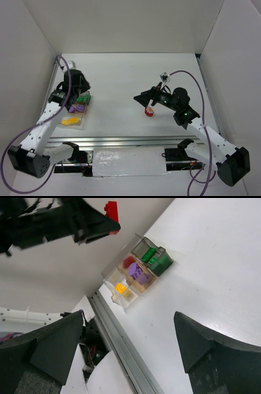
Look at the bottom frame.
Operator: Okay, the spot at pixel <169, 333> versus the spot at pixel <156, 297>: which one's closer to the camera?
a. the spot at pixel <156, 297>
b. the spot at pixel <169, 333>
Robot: b. the spot at pixel <169, 333>
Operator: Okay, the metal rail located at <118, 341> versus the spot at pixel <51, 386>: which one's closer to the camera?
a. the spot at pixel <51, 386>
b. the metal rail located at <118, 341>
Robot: a. the spot at pixel <51, 386>
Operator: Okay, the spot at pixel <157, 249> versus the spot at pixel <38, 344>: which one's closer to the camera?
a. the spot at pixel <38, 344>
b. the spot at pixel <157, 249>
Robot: a. the spot at pixel <38, 344>
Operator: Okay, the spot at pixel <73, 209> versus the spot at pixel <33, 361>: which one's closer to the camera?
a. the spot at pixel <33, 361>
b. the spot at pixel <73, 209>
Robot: a. the spot at pixel <33, 361>
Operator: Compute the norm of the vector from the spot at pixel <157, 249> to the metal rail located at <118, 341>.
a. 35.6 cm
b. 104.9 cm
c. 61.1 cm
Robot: a. 35.6 cm
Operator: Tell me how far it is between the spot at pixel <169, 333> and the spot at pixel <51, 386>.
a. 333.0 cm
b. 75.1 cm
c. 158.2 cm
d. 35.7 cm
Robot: d. 35.7 cm
